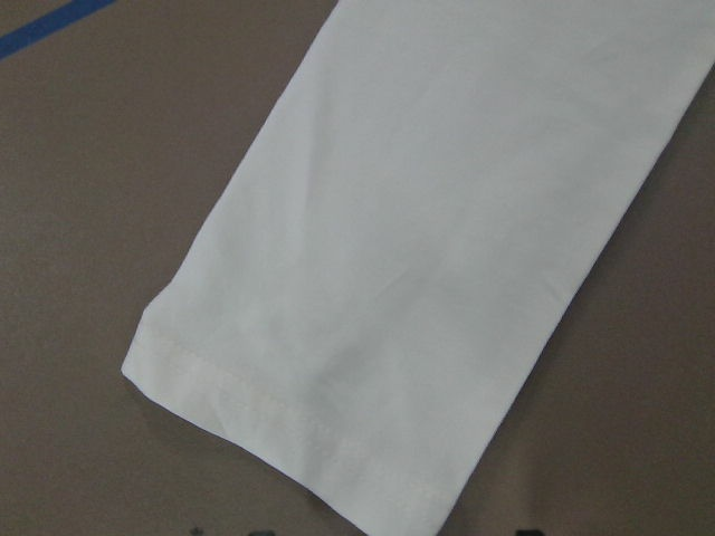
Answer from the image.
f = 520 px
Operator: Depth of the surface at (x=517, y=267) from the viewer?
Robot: The depth is 17.7 centimeters.
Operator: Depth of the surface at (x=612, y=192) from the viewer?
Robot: The depth is 17.9 centimeters.
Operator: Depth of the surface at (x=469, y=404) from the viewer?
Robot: The depth is 17.1 centimeters.
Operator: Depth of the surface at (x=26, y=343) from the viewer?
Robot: The depth is 19.7 centimeters.
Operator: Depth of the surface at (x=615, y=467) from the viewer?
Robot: The depth is 16.6 centimeters.
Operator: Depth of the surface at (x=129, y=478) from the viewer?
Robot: The depth is 18.5 centimeters.
